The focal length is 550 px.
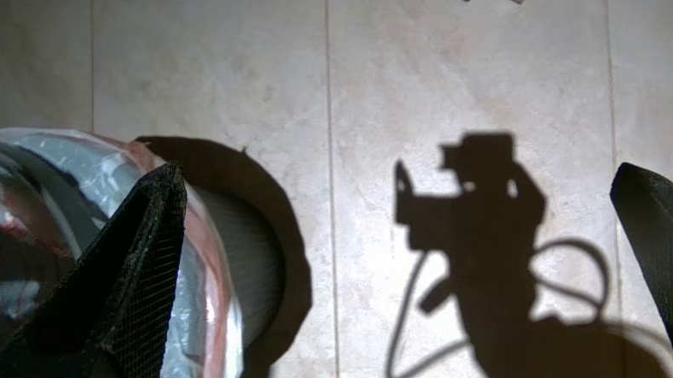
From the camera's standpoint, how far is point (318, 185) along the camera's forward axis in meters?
0.641

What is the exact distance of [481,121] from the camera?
59.8cm

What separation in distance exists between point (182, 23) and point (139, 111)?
0.403ft

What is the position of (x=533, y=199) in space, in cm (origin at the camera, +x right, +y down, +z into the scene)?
(21.0, 1.2, 58.0)

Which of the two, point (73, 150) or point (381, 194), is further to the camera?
point (381, 194)

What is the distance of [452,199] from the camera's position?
1.973 ft

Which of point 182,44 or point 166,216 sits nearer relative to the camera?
point 166,216

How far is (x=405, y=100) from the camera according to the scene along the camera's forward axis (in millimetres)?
620

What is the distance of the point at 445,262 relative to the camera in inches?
23.61

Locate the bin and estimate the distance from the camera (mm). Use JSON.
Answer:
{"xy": [254, 267], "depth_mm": 543}

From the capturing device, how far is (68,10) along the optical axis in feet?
2.429

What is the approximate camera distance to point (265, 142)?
660 mm

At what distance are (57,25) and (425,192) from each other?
53.3 cm

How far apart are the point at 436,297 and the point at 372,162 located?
16.6cm

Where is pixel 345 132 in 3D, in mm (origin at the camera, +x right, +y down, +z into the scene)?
(10, -64, 635)

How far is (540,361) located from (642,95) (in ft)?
0.984

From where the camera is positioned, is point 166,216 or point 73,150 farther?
point 73,150

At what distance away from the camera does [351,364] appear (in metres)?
0.620
